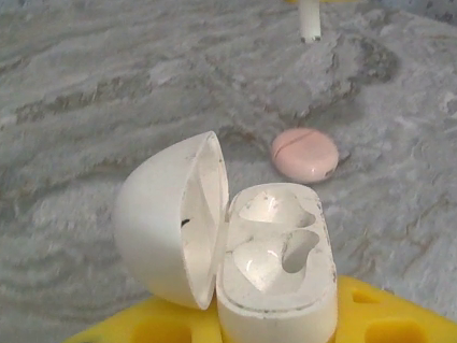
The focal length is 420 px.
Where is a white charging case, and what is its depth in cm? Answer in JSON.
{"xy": [277, 289], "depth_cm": 6.9}
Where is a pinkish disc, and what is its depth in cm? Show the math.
Location: (305, 154)
Edge pixels: (272, 156), (339, 156)
Span in pixels = 339 - 272 = 67 px
Physical span ≈ 4.9 cm
Distance = focal length · physical span / span in pixels = 420 · 4.9 / 67 = 30.7 cm
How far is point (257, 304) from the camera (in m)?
0.06
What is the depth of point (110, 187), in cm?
28.5
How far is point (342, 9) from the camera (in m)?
0.59
